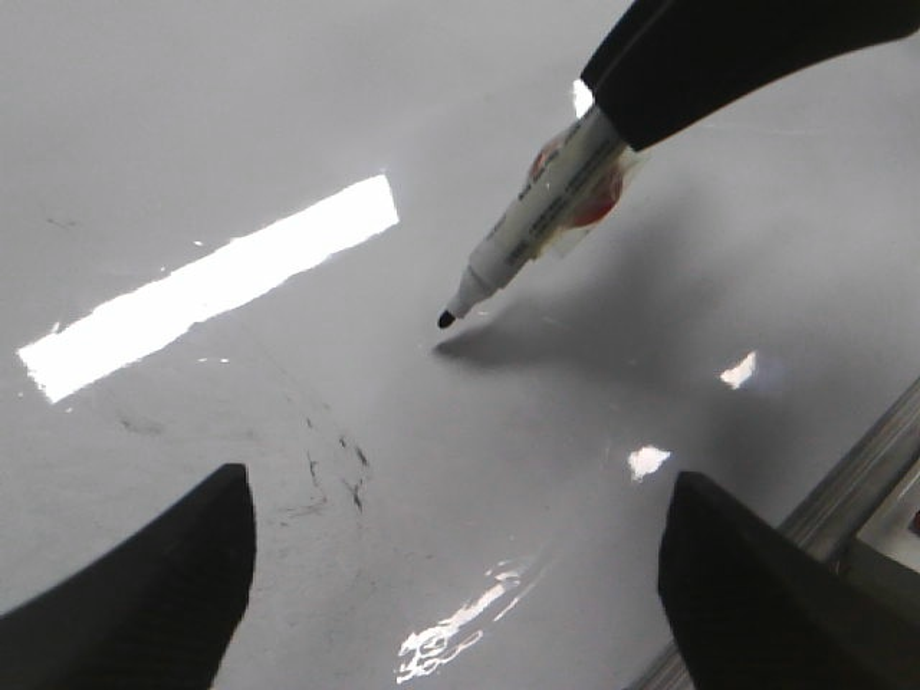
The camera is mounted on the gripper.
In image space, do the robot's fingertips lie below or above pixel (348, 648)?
In the picture, the robot's fingertips are above pixel (348, 648).
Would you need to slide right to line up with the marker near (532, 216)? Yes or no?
Yes.
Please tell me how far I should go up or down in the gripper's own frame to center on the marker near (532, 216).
The gripper should go 0.026 m up.
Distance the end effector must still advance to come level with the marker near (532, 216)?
Around 0.110 m forward.
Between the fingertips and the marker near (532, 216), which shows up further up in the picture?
In the picture, the marker near (532, 216) appears further up.
